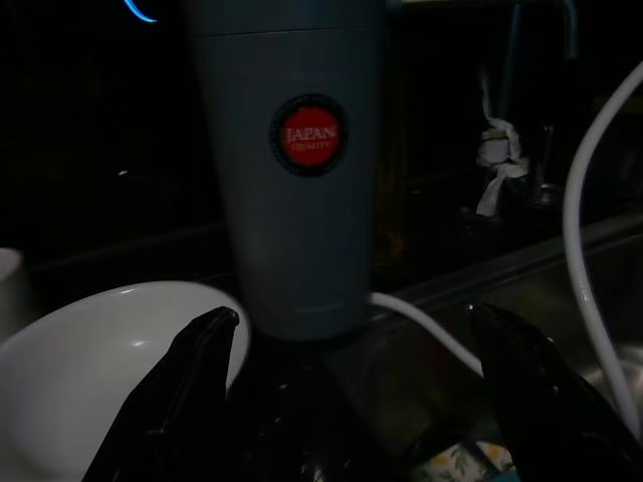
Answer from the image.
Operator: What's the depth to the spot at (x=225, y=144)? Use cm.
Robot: About 25 centimetres
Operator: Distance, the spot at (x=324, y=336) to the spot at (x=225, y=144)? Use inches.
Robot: About 6 inches
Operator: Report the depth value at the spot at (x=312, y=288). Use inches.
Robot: About 12 inches
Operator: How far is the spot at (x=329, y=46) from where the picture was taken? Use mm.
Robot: About 220 millimetres
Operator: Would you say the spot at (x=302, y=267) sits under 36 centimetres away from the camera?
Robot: Yes
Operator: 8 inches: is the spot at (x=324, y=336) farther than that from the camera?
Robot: Yes
